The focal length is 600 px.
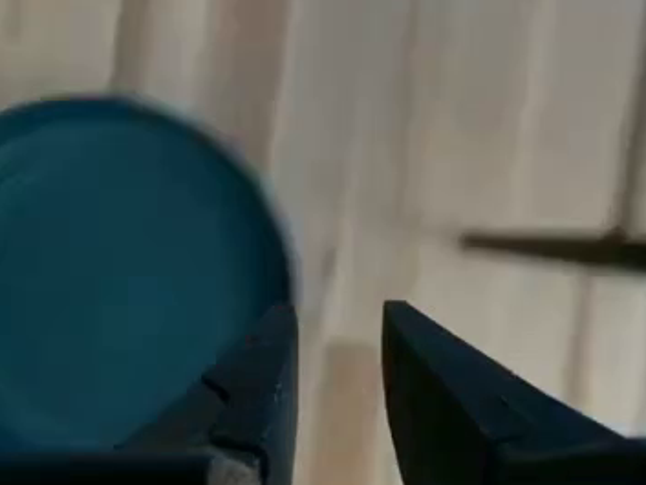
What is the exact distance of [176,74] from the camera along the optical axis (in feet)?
1.01

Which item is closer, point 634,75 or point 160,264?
point 160,264

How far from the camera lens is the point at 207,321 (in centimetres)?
30.7

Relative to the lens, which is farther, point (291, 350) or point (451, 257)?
point (451, 257)

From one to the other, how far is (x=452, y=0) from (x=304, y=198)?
0.13 m

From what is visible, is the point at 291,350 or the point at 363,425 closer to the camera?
the point at 291,350

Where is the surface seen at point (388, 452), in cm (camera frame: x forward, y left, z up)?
(33.0, -3.5, -11.5)

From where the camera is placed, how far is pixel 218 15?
1.010 ft

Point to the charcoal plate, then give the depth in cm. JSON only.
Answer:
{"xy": [85, 269], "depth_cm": 30.0}

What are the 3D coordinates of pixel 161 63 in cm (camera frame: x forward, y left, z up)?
(30.6, 8.5, 9.4)

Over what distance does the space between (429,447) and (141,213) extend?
0.25 metres

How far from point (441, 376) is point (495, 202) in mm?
266

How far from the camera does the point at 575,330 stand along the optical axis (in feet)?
1.11

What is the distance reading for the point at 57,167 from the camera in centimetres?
29.1

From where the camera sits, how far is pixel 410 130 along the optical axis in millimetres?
322

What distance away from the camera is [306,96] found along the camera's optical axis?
0.32 metres

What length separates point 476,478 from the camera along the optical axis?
6.7 centimetres

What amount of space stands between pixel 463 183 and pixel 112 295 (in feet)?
0.64
